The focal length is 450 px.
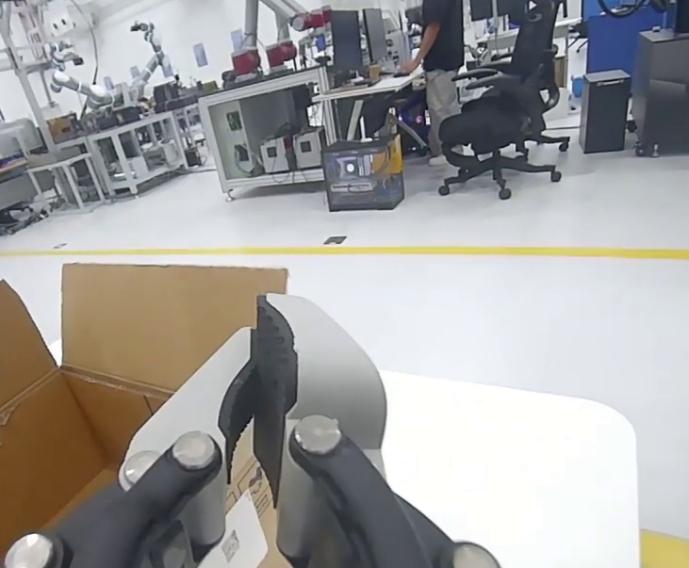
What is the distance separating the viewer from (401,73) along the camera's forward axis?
10.919 ft

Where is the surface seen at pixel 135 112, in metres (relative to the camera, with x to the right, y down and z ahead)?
(-2.285, -1.884, 4.750)

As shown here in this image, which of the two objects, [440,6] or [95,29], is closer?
[440,6]

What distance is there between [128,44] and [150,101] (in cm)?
150.8

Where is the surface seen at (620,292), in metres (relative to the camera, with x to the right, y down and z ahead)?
(1.010, 0.033, 1.829)

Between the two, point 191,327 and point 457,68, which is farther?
point 457,68

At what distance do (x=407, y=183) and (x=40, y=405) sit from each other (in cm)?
319.8

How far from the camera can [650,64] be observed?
2.931m

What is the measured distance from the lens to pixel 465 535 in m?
0.404

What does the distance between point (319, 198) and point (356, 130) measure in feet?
1.797

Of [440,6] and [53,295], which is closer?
[53,295]

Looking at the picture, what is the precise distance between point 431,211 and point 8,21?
5998mm

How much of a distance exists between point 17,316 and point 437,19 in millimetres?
3570

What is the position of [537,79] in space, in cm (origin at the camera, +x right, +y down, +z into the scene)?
(108.8, -117.1, 286.5)

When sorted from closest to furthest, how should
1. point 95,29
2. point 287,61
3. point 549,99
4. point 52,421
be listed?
point 52,421, point 549,99, point 287,61, point 95,29

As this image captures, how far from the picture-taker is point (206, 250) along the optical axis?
2929 mm

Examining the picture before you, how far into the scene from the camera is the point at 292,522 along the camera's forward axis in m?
0.085

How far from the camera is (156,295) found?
1.305 feet

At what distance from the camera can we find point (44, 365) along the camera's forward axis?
0.450 m

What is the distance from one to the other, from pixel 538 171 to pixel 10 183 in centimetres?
510.3

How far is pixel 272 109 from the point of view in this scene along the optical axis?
12.318 feet

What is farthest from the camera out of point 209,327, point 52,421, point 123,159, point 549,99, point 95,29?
point 95,29

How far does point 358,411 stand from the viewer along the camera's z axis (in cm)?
9.5
